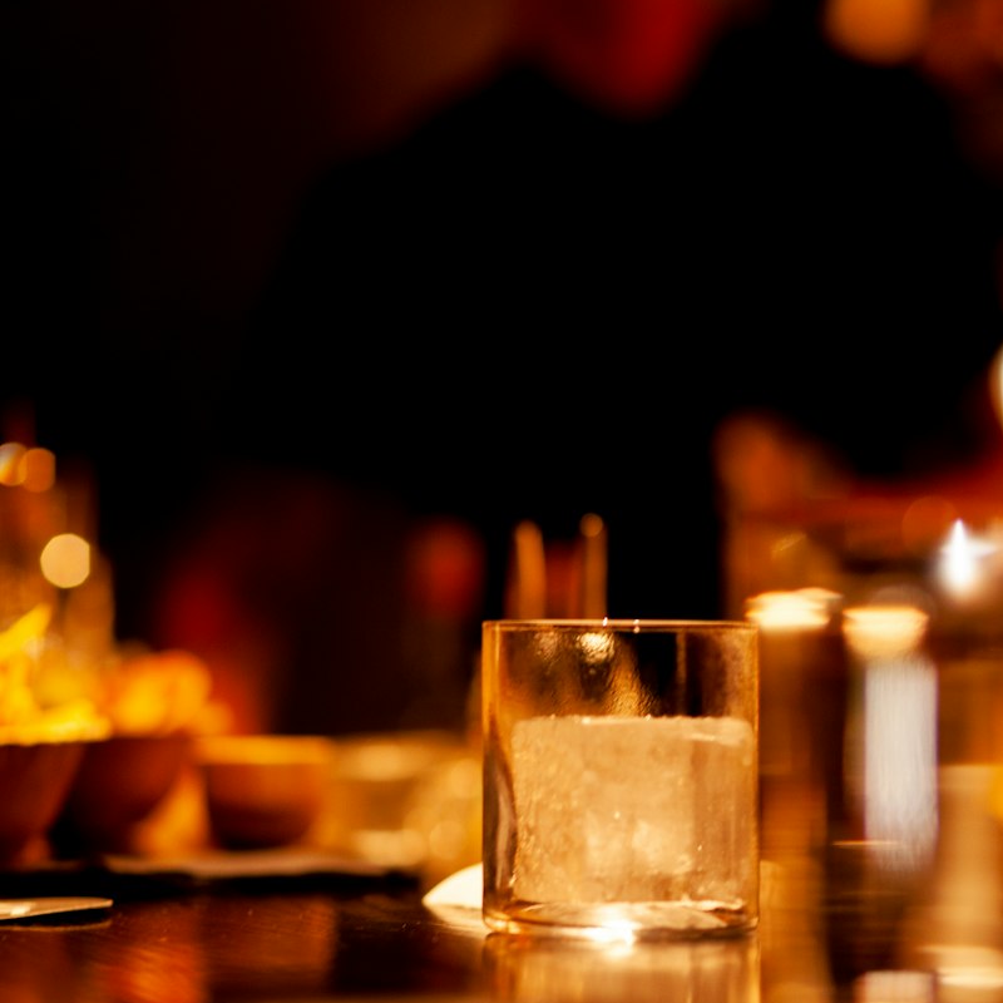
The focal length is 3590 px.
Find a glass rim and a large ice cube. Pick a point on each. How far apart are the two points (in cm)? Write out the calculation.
Glass rim: at (619, 624), depth ≈ 111.1 cm
Large ice cube: at (633, 809), depth ≈ 109.9 cm
Offset in the image plane ≈ 5.7 cm
Depth offset = 111.1 − 109.9 = 1.2 cm
Distance = √(offset in the image plane² + depth offset²) = √(5.7² + 1.2²) = 5.8 cm
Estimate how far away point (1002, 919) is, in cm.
110.4
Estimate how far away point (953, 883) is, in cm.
110.9
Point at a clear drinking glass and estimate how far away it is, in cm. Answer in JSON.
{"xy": [619, 779], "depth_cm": 109.8}
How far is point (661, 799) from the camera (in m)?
1.100
